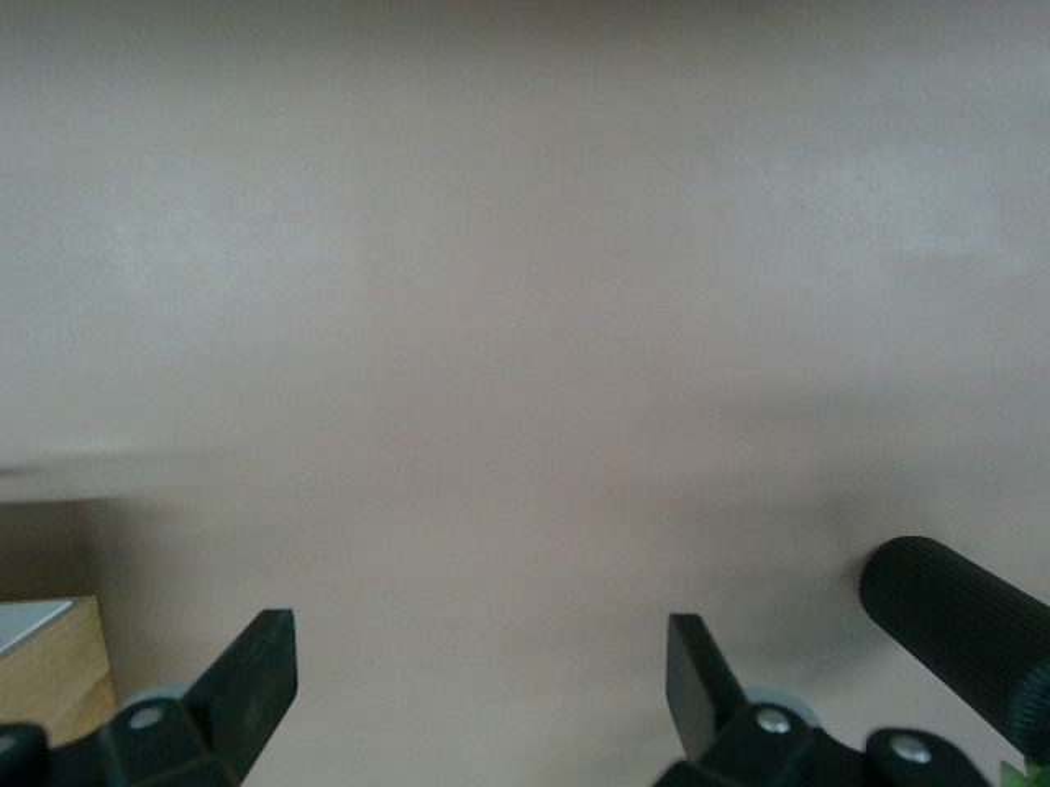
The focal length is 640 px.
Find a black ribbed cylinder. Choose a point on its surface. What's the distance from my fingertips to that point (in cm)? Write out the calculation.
Where the fingertips would meet: at (487, 627), depth: about 16.4 cm
Black ribbed cylinder: at (978, 632), depth: about 46.0 cm
Ahead = object depth - fingertip depth = 46.0 - 16.4 = 29.6 cm
Right of the fingertips: about 33.9 cm
Down from the fingertips: about 11.3 cm
Distance = sqrt(ahead^2 + right^2 + down^2) = sqrt(29.6^2 + 33.9^2 + 11.3^2) = 46.4 cm
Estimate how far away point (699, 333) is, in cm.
55.4
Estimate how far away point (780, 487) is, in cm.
57.8
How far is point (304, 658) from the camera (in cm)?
59.0
